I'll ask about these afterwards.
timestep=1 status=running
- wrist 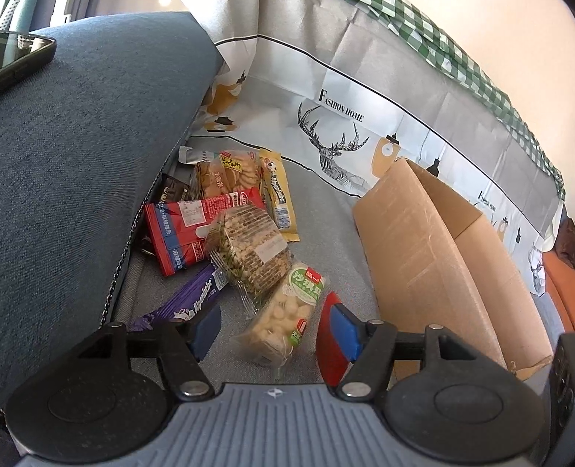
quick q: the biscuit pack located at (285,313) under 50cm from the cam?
Yes.
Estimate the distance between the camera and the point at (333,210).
42cm.
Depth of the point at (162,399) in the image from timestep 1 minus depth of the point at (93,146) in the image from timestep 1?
-5cm.
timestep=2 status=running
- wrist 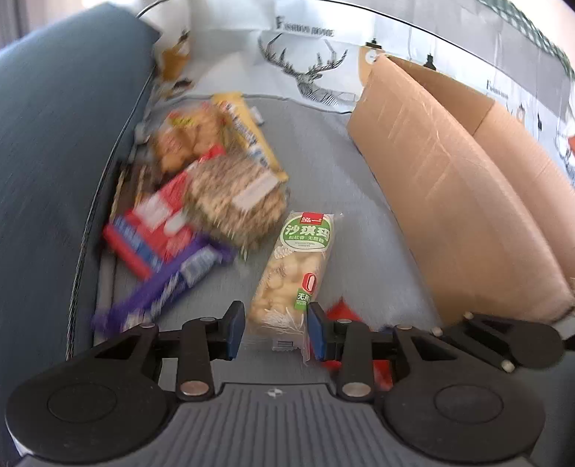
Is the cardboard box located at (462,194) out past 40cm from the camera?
No.
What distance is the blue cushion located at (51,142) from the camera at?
11cm.
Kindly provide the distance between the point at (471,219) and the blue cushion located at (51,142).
30cm.
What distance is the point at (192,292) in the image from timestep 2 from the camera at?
19cm.
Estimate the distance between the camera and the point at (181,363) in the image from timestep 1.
7cm.
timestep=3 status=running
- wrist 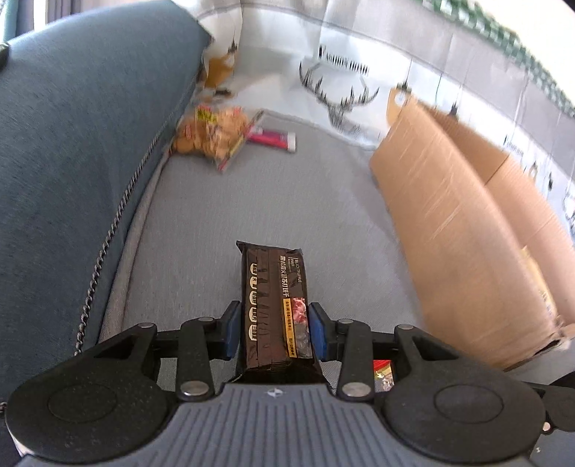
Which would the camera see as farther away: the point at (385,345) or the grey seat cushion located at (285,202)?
The grey seat cushion located at (285,202).
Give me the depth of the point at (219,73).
44cm.
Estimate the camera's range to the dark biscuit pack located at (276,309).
14cm.
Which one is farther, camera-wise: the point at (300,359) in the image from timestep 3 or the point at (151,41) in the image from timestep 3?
The point at (151,41) in the image from timestep 3.
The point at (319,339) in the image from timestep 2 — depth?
10cm.
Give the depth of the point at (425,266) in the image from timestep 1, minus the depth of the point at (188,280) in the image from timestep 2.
10cm.
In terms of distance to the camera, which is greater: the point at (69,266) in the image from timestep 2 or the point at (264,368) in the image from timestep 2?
The point at (264,368) in the image from timestep 2.
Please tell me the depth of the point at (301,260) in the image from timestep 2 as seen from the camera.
19cm.
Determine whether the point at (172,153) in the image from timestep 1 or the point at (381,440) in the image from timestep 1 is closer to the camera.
The point at (381,440) in the image from timestep 1.
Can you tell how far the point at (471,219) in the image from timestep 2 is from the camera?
19cm.
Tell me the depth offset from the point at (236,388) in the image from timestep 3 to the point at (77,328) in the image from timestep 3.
6cm.
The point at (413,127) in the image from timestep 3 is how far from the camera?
31cm.
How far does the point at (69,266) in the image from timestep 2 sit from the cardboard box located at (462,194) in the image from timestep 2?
30cm.
